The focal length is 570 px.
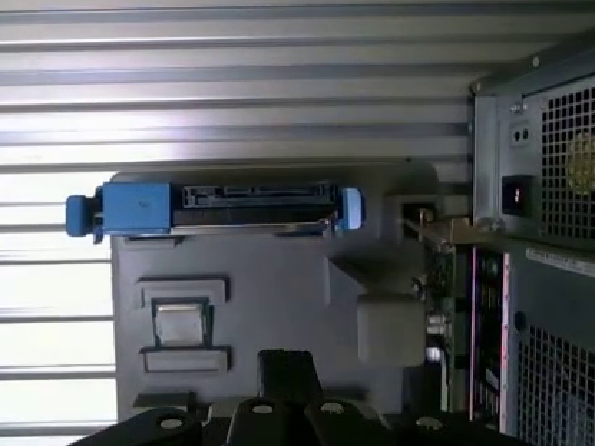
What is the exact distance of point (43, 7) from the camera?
355 millimetres

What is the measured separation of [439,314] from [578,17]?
229 mm

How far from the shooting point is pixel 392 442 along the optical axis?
10.0cm

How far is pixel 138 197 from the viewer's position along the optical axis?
0.214 m

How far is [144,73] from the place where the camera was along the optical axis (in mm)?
364

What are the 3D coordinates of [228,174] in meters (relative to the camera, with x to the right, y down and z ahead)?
(-0.046, -0.032, 0.372)

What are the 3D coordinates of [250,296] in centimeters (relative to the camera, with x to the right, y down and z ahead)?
(-3.1, 4.8, 37.3)

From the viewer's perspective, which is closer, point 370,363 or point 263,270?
point 370,363

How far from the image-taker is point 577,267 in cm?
27.2

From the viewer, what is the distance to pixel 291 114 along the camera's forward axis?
376mm

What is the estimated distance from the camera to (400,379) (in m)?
0.386

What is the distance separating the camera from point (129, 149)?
0.366 meters

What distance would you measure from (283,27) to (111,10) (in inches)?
4.48

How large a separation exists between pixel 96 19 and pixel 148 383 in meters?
0.242

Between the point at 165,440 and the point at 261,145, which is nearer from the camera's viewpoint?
the point at 165,440

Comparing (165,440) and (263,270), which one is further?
(263,270)

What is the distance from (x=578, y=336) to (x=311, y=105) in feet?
0.673

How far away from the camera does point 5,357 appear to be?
36.6 cm

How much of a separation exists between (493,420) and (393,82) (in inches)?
8.76

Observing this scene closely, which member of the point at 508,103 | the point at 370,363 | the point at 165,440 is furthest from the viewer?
the point at 508,103

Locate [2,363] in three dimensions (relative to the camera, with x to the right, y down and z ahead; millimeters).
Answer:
(-199, 95, 366)

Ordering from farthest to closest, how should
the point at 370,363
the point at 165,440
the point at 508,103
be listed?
the point at 508,103
the point at 370,363
the point at 165,440

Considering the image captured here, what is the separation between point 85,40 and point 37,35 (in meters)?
0.031
